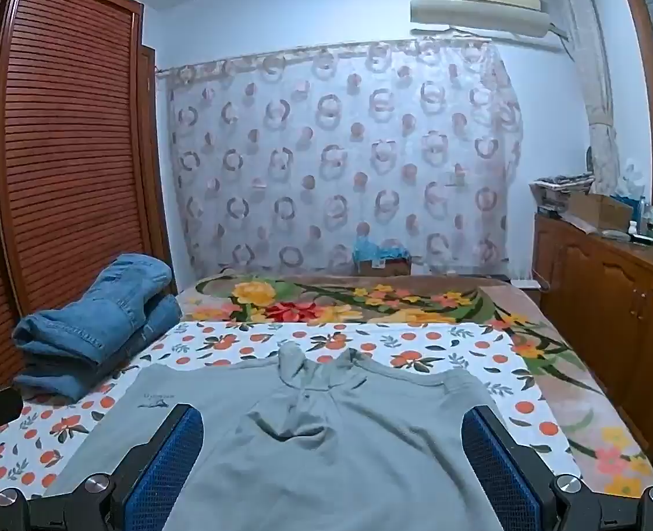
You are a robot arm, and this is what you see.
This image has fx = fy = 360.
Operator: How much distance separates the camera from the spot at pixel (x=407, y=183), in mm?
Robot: 2141 mm
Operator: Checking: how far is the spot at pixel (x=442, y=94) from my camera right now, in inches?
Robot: 78.3 in
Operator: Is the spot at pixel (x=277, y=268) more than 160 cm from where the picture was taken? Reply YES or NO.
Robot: YES
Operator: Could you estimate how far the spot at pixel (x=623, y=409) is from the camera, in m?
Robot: 1.051 m
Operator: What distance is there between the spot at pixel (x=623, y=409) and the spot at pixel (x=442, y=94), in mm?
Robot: 1926 mm
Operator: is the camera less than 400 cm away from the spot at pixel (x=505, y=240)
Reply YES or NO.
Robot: YES
